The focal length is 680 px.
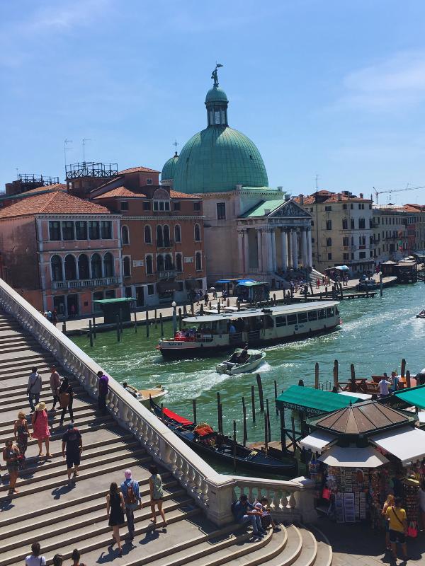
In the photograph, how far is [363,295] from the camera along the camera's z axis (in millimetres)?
68375

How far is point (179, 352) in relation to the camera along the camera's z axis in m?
39.4

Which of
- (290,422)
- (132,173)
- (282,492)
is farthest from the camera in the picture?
(132,173)

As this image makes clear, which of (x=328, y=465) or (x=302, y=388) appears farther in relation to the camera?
(x=302, y=388)

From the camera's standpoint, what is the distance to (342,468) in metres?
13.7

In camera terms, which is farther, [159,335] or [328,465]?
[159,335]

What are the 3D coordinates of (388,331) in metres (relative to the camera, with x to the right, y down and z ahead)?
(11.86, 3.27, 46.00)

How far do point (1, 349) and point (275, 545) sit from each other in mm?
9386

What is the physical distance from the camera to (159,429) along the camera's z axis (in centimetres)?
1369

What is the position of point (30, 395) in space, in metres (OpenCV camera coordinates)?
(-3.98, 2.45, 14.89)

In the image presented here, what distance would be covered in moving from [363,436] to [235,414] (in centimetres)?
1343

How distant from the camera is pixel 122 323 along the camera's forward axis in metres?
49.7

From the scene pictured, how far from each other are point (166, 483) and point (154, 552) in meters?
2.05

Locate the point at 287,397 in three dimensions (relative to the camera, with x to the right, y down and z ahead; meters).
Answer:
(2.23, 3.44, 20.38)

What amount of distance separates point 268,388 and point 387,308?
30.4 m

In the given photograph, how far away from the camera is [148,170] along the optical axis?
60.1 meters

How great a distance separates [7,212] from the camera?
172ft

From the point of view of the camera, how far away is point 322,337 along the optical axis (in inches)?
1805

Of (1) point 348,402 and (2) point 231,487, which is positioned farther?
(1) point 348,402

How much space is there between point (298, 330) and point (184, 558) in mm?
34638

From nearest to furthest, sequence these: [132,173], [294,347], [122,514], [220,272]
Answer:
[122,514]
[294,347]
[132,173]
[220,272]

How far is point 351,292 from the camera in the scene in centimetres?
7288

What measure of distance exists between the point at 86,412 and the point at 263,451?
7.18 m
